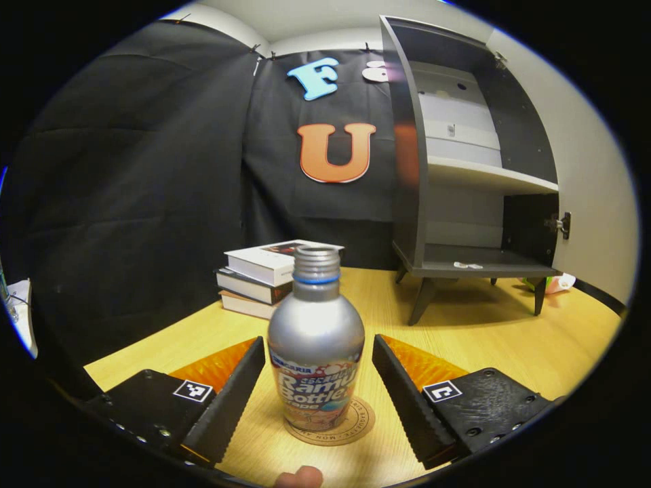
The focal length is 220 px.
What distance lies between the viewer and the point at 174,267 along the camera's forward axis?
0.627 meters

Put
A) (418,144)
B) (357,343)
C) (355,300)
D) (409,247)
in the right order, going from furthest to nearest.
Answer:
(355,300)
(409,247)
(418,144)
(357,343)

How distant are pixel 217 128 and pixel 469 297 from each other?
1044 mm

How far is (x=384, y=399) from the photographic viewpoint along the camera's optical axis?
0.591ft

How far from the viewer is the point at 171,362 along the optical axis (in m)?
0.201

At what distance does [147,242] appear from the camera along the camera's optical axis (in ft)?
1.783

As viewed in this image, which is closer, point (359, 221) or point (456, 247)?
point (456, 247)

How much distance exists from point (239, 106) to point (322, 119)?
14.21 inches

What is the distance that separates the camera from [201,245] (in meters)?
0.690

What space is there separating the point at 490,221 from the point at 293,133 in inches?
30.76

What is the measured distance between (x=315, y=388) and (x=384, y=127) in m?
0.890

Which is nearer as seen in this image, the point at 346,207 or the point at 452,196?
the point at 452,196

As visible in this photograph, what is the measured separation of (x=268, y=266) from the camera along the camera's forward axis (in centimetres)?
35.6

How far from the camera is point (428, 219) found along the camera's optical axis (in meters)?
0.533

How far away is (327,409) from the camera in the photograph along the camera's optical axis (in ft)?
0.353

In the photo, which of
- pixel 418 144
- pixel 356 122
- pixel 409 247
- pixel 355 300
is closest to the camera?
pixel 418 144

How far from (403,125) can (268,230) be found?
24.89 inches

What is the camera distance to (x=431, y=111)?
494 mm

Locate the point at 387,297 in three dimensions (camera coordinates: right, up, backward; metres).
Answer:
(0.149, -0.147, -0.491)

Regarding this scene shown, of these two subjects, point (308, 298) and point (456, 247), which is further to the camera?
point (456, 247)

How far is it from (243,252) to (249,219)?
41.6 centimetres

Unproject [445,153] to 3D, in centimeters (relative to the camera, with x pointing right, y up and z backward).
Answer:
(34.7, 29.9, -50.9)

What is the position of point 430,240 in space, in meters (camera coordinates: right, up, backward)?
(0.288, 0.012, -0.543)
